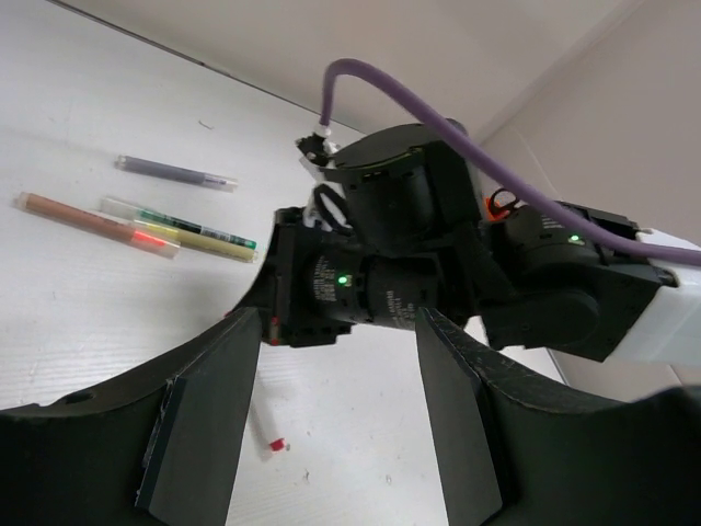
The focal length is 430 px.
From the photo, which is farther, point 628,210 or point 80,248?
point 628,210

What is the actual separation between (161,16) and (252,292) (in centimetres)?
41.0

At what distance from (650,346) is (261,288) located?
252 millimetres

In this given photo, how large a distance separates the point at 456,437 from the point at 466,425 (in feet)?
0.03

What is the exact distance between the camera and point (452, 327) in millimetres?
120

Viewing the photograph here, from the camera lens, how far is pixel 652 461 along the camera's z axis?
0.124 feet

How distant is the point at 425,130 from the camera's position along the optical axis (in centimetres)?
21.2

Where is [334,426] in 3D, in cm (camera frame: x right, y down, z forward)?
(-1.7, 14.3, 38.8)

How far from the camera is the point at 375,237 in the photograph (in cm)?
22.9

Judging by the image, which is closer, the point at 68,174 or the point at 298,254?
the point at 298,254

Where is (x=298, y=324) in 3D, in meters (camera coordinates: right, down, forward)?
(-0.038, 0.038, 0.295)

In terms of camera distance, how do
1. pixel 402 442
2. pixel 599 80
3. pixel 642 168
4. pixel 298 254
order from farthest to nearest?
pixel 599 80 → pixel 642 168 → pixel 402 442 → pixel 298 254

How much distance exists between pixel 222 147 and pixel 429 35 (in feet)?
1.25

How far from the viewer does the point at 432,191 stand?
215mm

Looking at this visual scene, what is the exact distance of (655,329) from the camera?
212 mm

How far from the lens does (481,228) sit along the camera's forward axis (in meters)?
0.23

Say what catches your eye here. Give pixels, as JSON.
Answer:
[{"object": "cable", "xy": [353, 66]}]

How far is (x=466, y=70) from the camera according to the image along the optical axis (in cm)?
74.4
